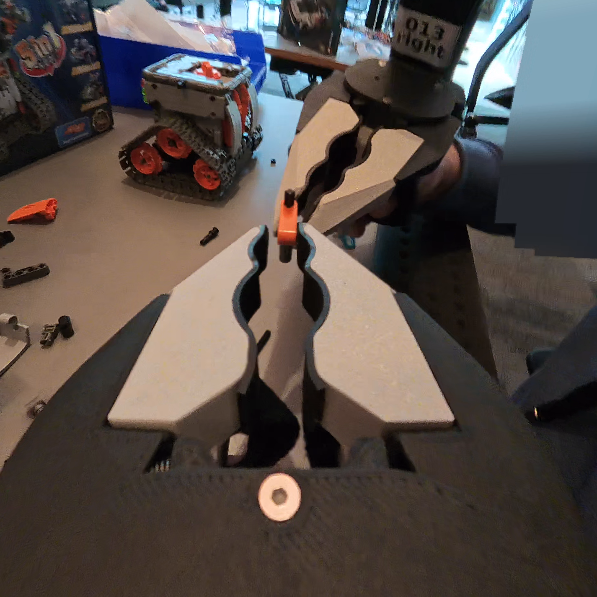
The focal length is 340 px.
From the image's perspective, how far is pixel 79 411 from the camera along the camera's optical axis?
6.5cm

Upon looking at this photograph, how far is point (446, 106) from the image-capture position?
0.654 ft

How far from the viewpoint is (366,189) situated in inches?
6.73

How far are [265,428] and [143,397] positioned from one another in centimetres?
16.2

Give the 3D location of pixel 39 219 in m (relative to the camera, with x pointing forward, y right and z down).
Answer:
(0.315, -0.257, -0.080)

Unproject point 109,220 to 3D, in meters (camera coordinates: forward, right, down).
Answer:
(0.330, -0.194, -0.082)

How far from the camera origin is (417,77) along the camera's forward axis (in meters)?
0.21

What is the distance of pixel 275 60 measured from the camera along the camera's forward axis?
1.60m

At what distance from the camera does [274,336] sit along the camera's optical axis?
270mm

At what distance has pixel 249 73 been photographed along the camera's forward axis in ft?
1.18

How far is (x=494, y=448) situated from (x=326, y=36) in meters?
1.86

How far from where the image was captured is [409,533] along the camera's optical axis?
5.0cm

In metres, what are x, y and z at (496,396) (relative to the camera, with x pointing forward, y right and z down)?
(0.072, 0.039, 0.019)

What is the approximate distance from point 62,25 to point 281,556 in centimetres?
51.7

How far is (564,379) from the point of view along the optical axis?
0.27 metres

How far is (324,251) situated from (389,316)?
0.114ft

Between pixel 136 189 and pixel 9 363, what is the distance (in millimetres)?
228

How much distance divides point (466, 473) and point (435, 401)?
1.3 centimetres
